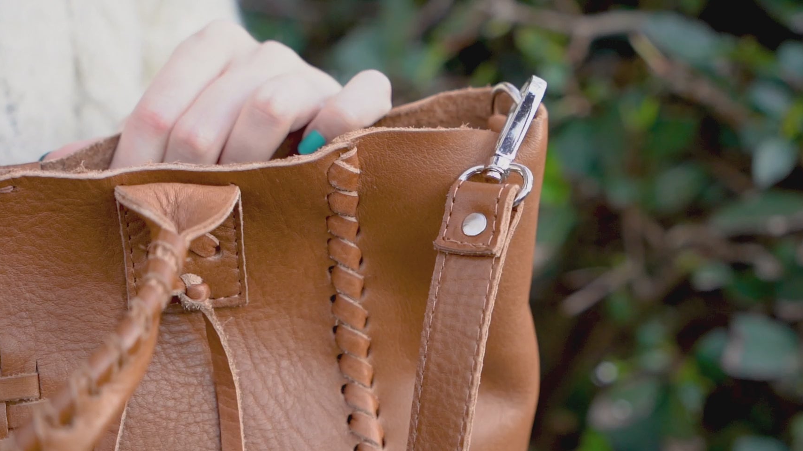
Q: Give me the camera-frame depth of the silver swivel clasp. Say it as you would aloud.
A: Three hundred twenty-one millimetres
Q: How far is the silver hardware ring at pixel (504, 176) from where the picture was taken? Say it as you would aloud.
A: Three hundred twenty-one millimetres
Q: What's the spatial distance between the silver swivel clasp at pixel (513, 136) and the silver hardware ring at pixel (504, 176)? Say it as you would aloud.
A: Fifteen millimetres
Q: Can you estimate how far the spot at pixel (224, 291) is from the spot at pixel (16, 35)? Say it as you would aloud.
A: One hundred forty-four millimetres
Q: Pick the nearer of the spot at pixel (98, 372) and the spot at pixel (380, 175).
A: The spot at pixel (98, 372)
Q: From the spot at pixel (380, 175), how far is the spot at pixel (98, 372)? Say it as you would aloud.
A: One hundred twenty-four millimetres
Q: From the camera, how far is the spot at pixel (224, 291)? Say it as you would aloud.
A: Three hundred sixteen millimetres
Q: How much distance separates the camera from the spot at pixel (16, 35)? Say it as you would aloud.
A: Three hundred sixty millimetres
